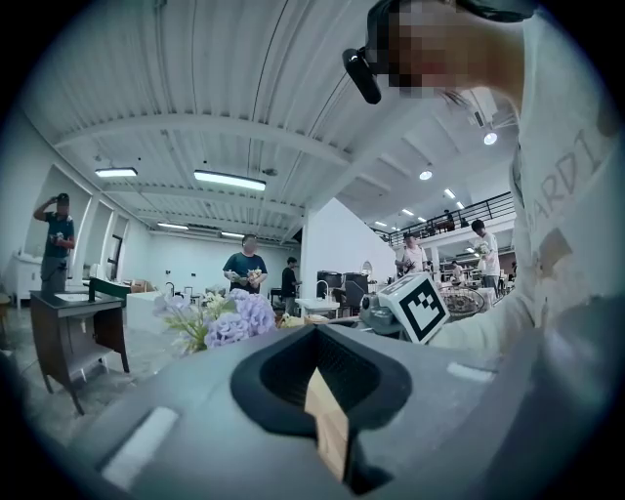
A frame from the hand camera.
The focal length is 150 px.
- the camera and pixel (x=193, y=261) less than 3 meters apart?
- no
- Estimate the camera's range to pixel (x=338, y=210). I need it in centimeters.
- Roughly 454.2 centimeters.
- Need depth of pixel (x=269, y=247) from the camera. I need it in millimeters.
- Around 5336 millimeters.
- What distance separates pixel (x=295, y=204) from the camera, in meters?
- Around 3.483 meters.
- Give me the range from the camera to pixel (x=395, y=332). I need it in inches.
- It's 5.5 inches away.
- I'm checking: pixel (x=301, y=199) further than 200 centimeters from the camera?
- yes
